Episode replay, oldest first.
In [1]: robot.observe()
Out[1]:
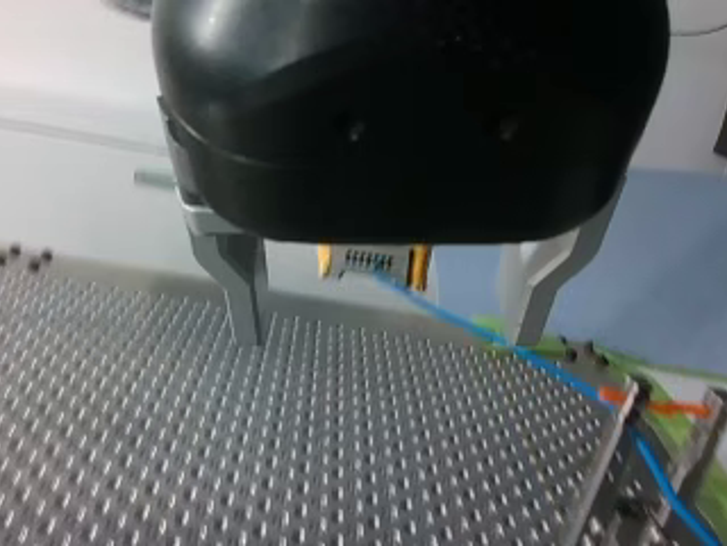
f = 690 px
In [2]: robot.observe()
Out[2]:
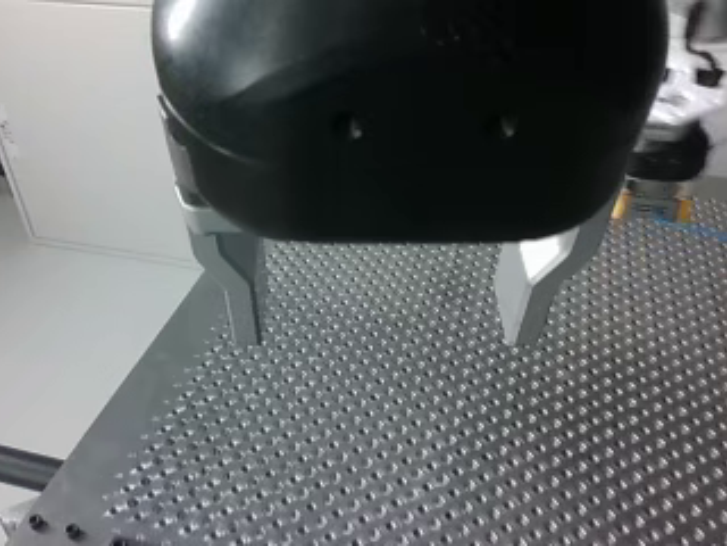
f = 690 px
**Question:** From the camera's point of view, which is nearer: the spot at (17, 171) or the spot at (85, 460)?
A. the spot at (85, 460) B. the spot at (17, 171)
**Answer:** A

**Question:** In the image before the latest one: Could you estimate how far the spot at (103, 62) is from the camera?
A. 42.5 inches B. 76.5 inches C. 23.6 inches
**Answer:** A

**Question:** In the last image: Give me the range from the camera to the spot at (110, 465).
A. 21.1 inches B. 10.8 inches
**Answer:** A

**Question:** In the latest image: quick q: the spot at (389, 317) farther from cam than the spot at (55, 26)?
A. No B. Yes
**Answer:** A

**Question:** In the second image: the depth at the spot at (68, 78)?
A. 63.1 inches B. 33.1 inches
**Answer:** A

